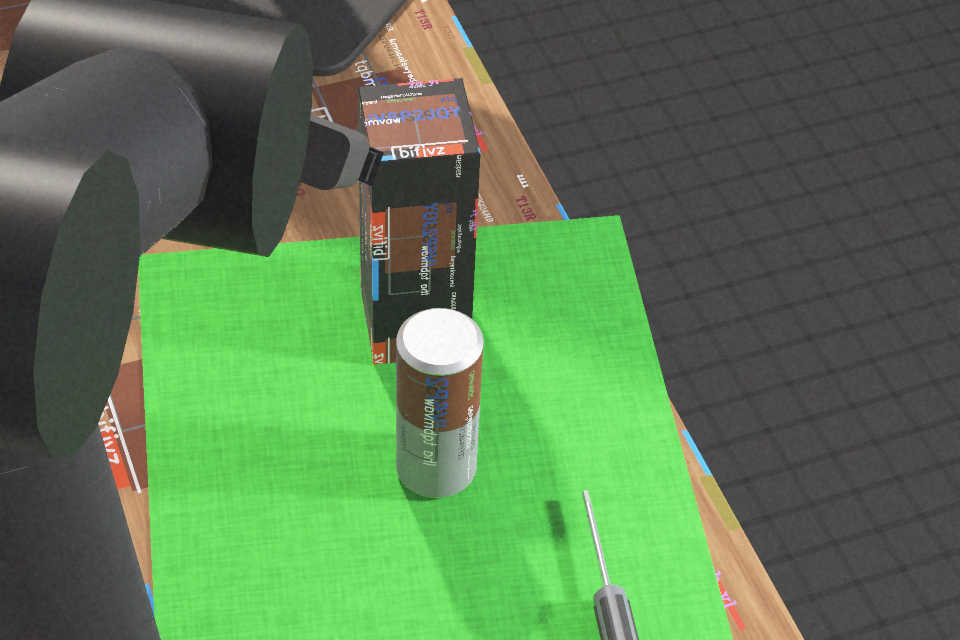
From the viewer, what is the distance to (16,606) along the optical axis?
0.715 m

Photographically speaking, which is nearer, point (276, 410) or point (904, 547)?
point (276, 410)

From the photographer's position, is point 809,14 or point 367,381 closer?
point 367,381

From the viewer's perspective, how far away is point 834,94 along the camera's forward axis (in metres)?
2.844

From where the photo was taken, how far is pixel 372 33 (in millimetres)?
1577

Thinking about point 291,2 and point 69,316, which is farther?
point 291,2

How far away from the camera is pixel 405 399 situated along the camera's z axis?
1.223 metres

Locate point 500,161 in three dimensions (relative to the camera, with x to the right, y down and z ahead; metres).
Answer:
(0.016, -0.120, 1.498)

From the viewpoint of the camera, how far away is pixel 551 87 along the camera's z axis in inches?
111.54

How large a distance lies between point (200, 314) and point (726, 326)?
1.268m

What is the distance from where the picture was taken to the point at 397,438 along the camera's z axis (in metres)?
1.267

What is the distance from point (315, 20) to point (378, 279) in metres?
0.363

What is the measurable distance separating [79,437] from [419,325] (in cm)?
60.3

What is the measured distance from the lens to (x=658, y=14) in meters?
2.947

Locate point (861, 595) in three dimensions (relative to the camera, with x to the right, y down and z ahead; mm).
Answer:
(440, 317, 2282)

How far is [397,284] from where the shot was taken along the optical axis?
4.272ft

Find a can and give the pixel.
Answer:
(438, 401)

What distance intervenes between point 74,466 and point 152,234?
0.091m
